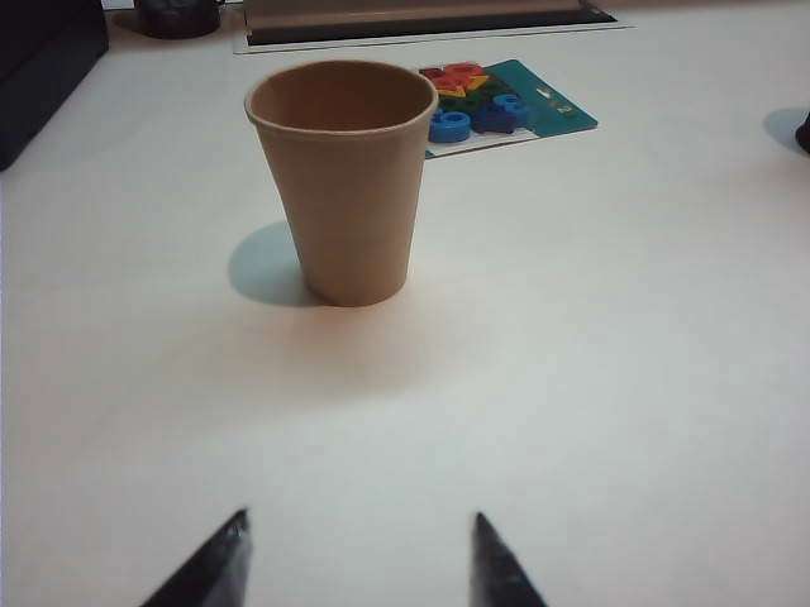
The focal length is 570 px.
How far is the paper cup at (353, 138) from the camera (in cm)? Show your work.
Actual size: about 10.5 cm
Edge pixels: (326, 60), (404, 281)
Size in pixels = sqrt((404 - 326)^2 + (281 - 60)^2) = 234 px
Depth = focal length * actual size / size in pixels = 570 * 10.5 / 234 = 25.6 cm
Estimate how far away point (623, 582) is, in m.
0.184
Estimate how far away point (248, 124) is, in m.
0.414
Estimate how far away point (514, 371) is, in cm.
24.8
